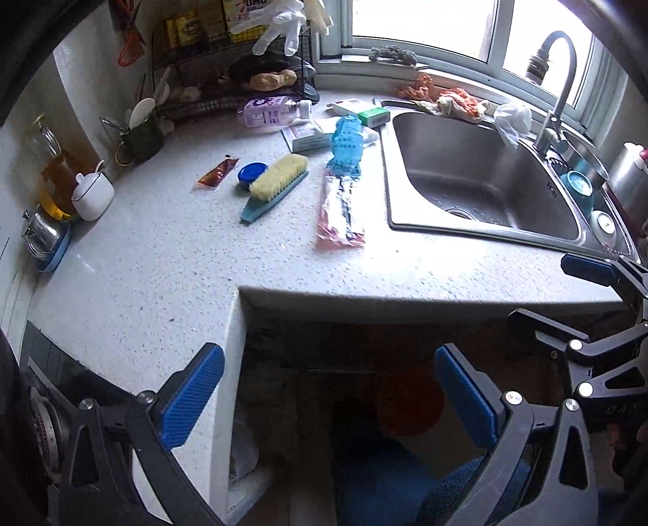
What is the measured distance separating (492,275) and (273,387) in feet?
2.315

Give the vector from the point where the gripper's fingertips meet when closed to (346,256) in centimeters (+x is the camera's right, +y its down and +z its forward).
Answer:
(2.0, -4.9, 11.8)

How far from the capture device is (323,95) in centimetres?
47.8

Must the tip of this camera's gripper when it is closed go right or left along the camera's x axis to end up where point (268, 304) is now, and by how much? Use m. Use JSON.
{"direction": "left", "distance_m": 0.060}

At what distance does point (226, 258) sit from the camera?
0.252m

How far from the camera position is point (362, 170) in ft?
1.043

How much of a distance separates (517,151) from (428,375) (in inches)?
29.07

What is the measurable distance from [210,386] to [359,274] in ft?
0.569

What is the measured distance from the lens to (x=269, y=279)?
0.778 feet

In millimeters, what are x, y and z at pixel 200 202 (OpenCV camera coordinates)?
(-174, -92, 300)

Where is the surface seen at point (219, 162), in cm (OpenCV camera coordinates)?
(-17.3, -17.4, 34.7)

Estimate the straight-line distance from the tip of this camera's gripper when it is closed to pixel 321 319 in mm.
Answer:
132

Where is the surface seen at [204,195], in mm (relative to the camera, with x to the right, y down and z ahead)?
(-172, -105, 307)

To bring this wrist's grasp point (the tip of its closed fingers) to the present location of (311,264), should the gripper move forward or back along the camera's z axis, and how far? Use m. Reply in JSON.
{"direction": "forward", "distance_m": 0.114}

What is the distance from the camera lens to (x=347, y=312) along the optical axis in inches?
9.74

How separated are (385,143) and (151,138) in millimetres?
470

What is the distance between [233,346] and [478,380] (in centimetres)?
20.8

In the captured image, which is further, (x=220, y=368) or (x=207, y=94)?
(x=207, y=94)

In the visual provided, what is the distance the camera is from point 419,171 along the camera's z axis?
1.871ft

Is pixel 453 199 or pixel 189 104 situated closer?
pixel 189 104

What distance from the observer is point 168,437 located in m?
0.054

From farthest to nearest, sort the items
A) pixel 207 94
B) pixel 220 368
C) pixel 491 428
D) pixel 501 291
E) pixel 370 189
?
pixel 207 94
pixel 370 189
pixel 501 291
pixel 220 368
pixel 491 428

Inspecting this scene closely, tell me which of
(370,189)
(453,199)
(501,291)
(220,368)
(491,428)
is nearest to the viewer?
(491,428)

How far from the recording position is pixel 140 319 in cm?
21.7

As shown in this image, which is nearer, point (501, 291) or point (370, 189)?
point (501, 291)

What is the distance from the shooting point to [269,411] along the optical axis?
0.701 meters

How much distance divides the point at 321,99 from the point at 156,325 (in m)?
0.534
